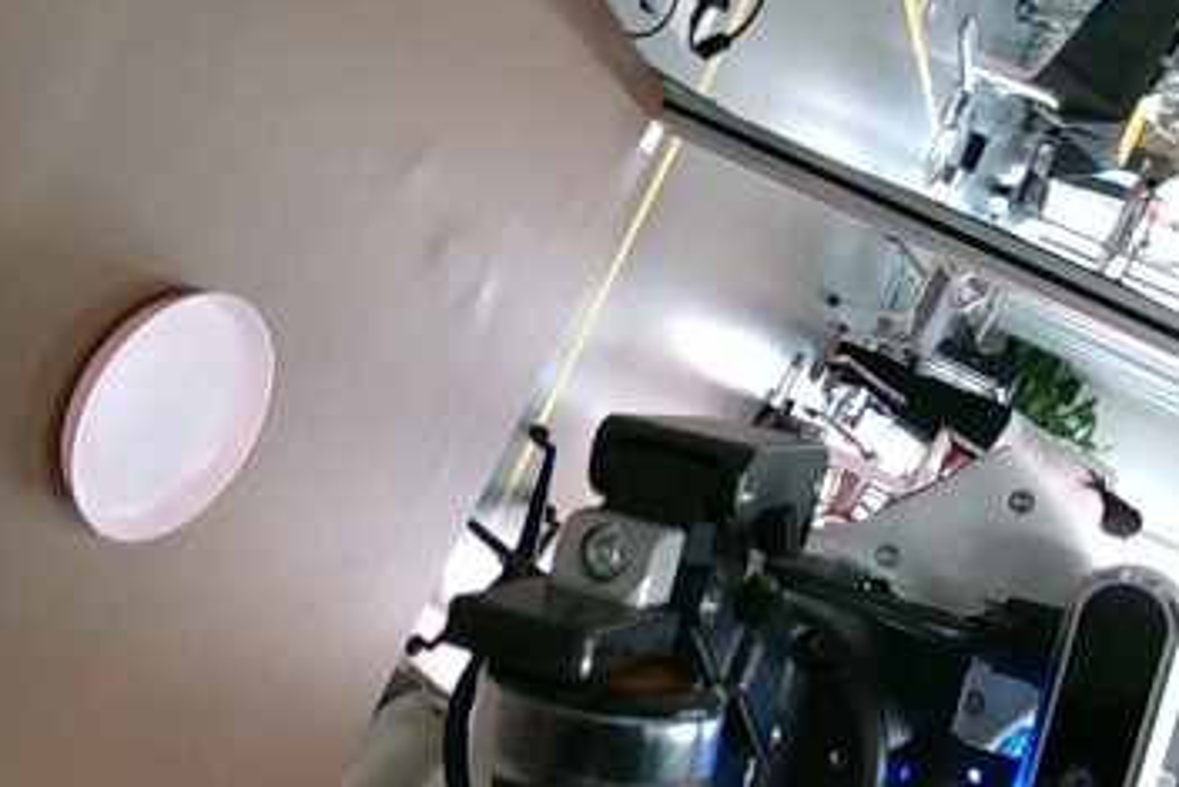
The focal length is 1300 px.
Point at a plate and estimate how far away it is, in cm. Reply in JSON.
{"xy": [169, 406], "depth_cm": 92.1}
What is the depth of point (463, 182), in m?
1.157
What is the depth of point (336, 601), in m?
1.321
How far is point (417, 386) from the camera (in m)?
1.260
